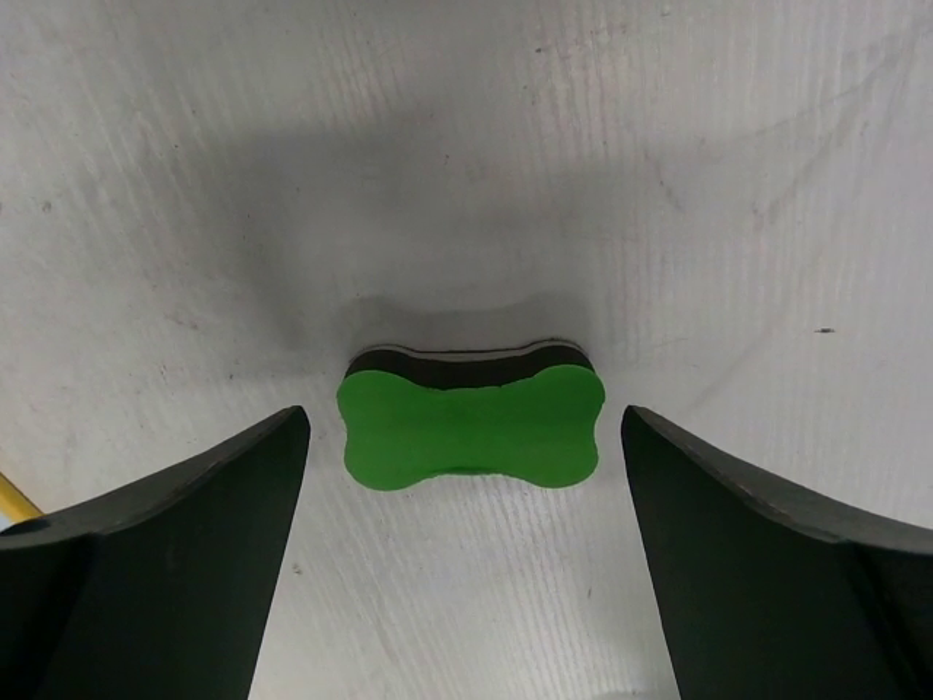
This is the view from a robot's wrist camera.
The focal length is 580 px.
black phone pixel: no black phone visible
